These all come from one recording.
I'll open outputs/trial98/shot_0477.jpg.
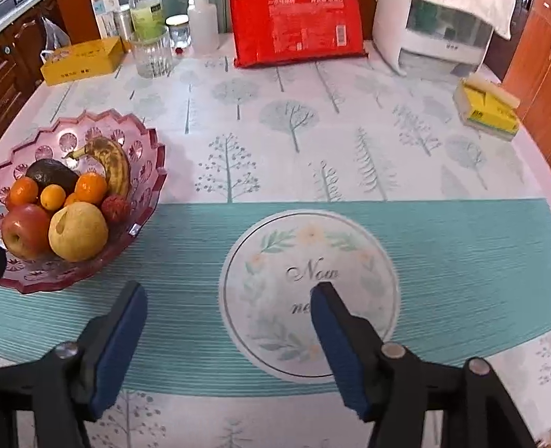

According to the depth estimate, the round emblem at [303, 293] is 13 inches from the camera.
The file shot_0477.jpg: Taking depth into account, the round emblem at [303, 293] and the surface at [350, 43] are 21 inches apart.
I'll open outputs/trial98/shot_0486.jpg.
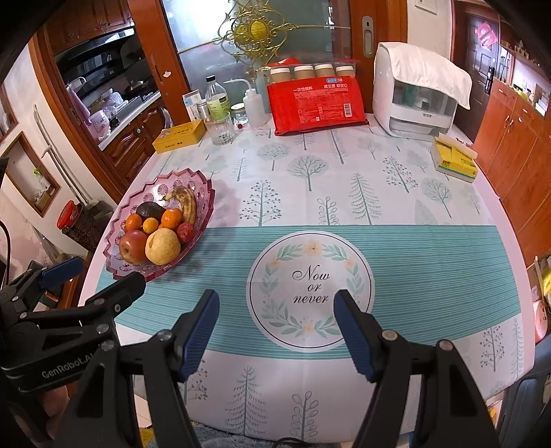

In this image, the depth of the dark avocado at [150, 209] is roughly 15 inches.
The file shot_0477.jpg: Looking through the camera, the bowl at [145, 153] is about 14 inches away.
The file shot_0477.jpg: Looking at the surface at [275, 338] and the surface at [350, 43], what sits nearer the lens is the surface at [275, 338].
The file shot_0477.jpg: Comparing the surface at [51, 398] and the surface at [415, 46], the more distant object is the surface at [415, 46].
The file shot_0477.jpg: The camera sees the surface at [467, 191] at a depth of 17 inches.
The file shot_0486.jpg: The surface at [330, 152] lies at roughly 20 inches from the camera.
